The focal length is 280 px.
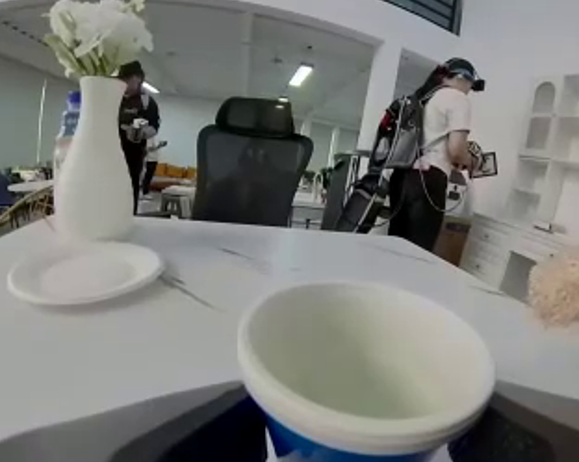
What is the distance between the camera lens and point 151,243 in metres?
0.375

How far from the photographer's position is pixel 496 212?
2.031 metres

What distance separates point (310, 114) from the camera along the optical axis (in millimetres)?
5503

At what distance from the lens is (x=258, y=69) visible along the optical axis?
14.704 feet

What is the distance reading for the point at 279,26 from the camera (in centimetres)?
305.0

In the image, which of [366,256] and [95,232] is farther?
[366,256]

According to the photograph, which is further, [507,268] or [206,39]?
[206,39]

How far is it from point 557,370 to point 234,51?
15.739 feet

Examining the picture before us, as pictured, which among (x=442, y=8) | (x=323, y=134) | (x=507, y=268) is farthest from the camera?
(x=323, y=134)

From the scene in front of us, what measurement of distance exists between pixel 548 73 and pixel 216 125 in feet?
8.366

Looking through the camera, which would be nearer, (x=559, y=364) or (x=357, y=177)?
(x=559, y=364)

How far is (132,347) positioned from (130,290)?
7.1cm

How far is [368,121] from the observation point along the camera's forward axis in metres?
2.778

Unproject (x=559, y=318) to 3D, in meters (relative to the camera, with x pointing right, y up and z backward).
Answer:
(0.130, -0.043, -0.094)

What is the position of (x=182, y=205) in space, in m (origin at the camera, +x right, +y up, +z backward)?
(-0.561, 0.137, -1.485)

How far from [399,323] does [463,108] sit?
143.4 cm

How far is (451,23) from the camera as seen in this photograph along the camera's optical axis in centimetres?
264.4

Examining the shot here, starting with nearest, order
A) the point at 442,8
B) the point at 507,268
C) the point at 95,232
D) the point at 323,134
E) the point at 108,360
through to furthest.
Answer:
1. the point at 108,360
2. the point at 95,232
3. the point at 507,268
4. the point at 442,8
5. the point at 323,134

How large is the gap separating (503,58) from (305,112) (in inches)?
157.54

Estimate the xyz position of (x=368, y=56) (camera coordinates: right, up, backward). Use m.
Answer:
(0.973, 2.400, -3.386)

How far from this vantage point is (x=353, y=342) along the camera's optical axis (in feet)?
0.323

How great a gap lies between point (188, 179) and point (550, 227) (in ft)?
21.014

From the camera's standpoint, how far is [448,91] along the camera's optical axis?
45.27 inches
